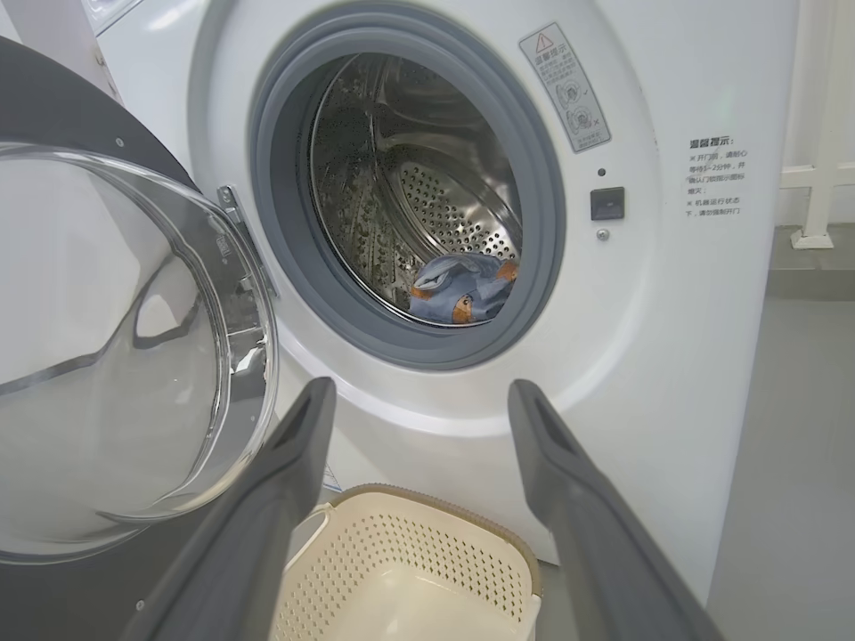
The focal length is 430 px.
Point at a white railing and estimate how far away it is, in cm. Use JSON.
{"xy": [826, 174], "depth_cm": 78.3}
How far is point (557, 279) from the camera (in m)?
0.352
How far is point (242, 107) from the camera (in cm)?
41.0
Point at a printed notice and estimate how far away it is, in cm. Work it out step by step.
Pixel: (545, 47)
Opposite edges: (538, 31), (596, 145)
Size in the image = sqrt((596 - 538)**2 + (145 - 31)**2) = 128 px
Real size ~ 8.0 cm
Depth = focal length * real size / size in the image = 430 * 8.0 / 128 = 26.9 cm
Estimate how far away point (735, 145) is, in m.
0.234
